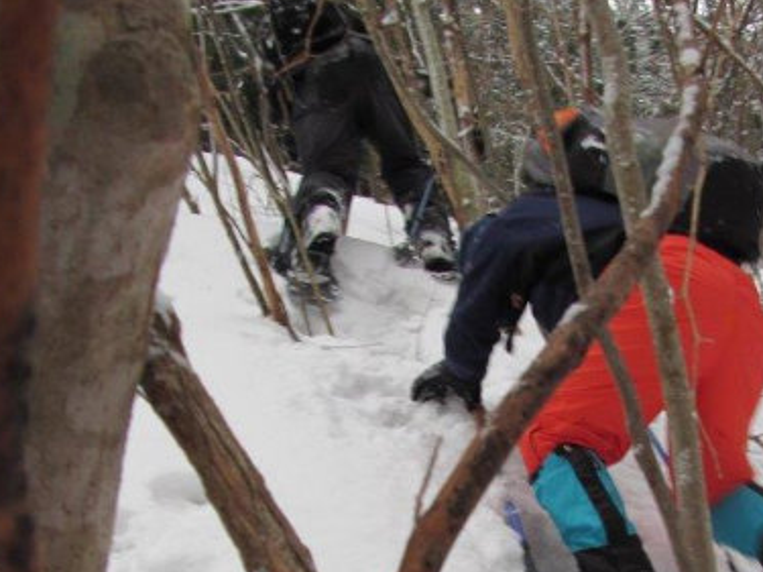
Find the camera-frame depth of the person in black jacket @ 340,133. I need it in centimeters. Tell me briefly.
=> Approximately 431 centimeters.
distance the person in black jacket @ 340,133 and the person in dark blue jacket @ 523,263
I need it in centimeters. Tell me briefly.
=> roughly 183 centimeters
